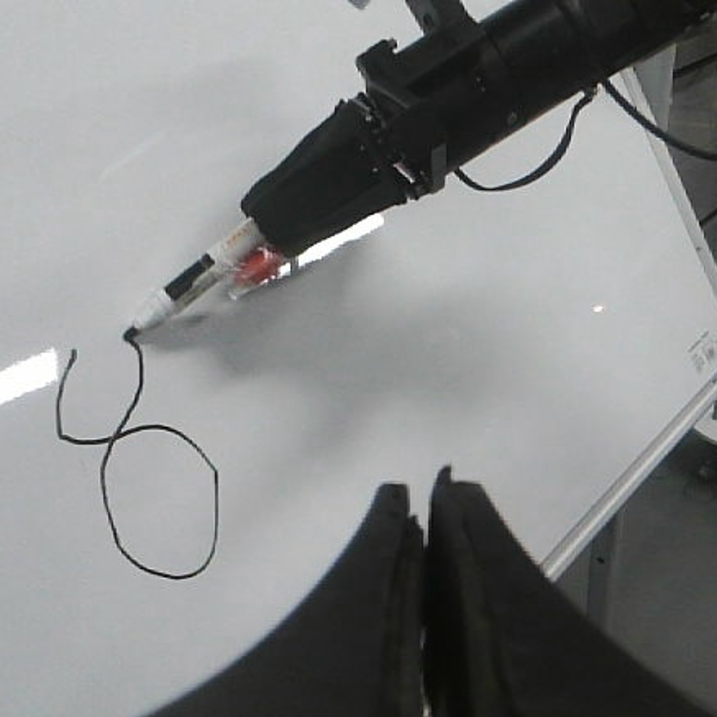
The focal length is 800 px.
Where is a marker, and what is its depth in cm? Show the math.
Pixel: (220, 261)
Edge pixels: (124, 335), (258, 231)
Size in pixels = sqrt((258 - 124)^2 + (335 - 231)^2) = 170 px
Physical size ≈ 8.8 cm
Distance from the camera = focal length * physical size / size in pixels = 800 * 8.8 / 170 = 41.4 cm
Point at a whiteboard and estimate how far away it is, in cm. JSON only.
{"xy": [534, 337], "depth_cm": 59.0}
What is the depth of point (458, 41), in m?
0.367
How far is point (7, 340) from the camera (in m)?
0.372
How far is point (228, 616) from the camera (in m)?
0.421
